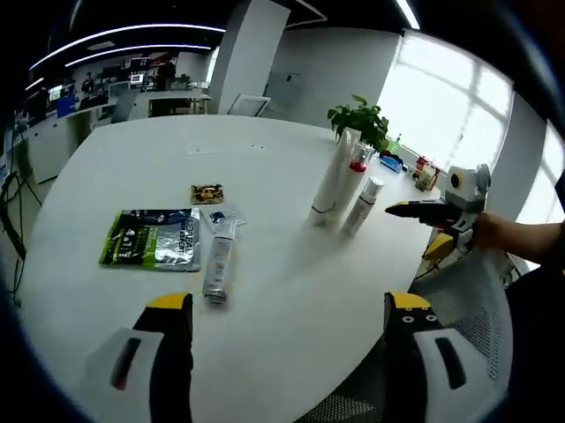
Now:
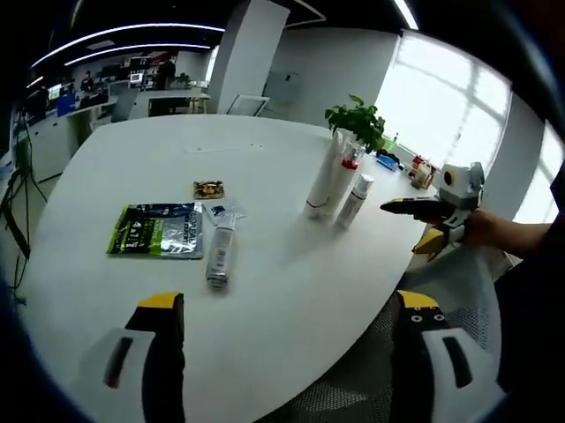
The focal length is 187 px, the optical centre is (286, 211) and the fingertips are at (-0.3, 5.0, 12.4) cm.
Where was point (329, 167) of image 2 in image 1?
[337, 170]
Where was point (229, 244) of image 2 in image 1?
[227, 256]
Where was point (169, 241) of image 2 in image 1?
[164, 251]
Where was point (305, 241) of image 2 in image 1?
[310, 250]
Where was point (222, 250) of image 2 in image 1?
[220, 263]
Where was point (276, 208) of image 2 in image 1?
[279, 213]
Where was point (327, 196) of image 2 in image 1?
[334, 200]
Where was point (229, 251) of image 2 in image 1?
[228, 264]
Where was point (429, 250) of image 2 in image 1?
[439, 256]
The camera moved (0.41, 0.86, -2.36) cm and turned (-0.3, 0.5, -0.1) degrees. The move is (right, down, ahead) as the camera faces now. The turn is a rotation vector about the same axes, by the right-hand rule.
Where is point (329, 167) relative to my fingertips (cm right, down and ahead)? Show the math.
Match in image 1: (337, 170)
Lens distortion: small
With the camera's turn undone = (337, 170) rotated by (0.3, -0.5, 0.1) degrees = (335, 169)
Disparity in x = 335 - 329 = 6 px, too small to triangulate
Depth by eye ≈ 31.0 cm
Right of the camera ≈ 7.5 cm
Down from the camera ≈ -7.5 cm
Offset = (right, down, depth) - fingertips = (7.5, -7.5, 31.0) - (-0.3, 5.0, 12.4) = (7.8, -12.5, 18.6) cm
Between the fingers? no
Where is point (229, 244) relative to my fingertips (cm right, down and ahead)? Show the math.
Match in image 1: (227, 256)
Lens distortion: small
With the camera's turn undone = (227, 256) rotated by (0.3, -0.5, 0.1) degrees = (225, 255)
Disparity in y = 255 - 244 = 11 px
Pixels from centre = 255 - 211 = 44 px
Depth = (focal length · move down - pixels from centre · move ahead) / disparity = (187 · 0.86 - 44 · (-2.36)) / 11 = (160.82 - (-103.84)) / 11 = 264.66 / 11 = 24.1 cm
Right of the camera ≈ -7.7 cm
Down from the camera ≈ 4.5 cm
Offset = (right, down, depth) - fingertips = (-7.7, 4.5, 24.1) - (-0.3, 5.0, 12.4) = (-7.4, -0.5, 11.7) cm
Between the fingers? no
